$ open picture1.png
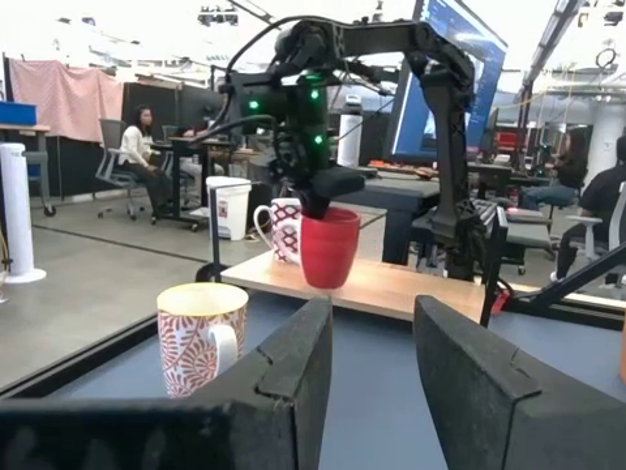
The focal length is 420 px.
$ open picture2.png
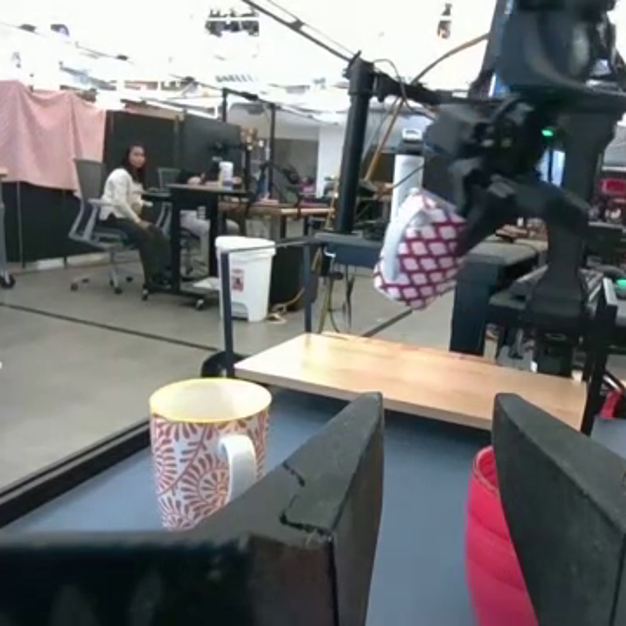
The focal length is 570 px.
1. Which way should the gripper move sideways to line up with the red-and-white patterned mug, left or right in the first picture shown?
Left.
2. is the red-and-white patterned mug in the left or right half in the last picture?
Right.
